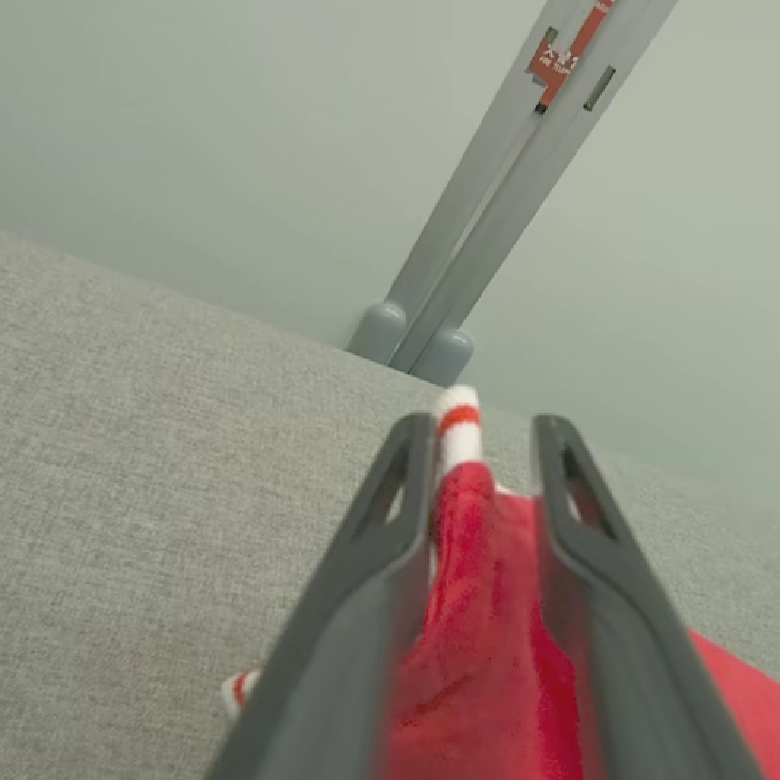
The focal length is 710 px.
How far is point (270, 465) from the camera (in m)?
0.266
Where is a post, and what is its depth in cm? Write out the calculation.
Location: (484, 213)
Opposite edges: (495, 94), (581, 146)
Size in the image = sqrt((581 - 495)^2 + (146 - 94)^2) = 100 px
Actual size ≈ 8.0 cm
Distance from the camera = focal length * actual size / size in the image = 710 * 8.0 / 100 = 56.8 cm
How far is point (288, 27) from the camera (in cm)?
49.8
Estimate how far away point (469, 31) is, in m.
0.508
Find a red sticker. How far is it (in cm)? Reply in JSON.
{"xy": [560, 62], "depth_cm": 52.6}
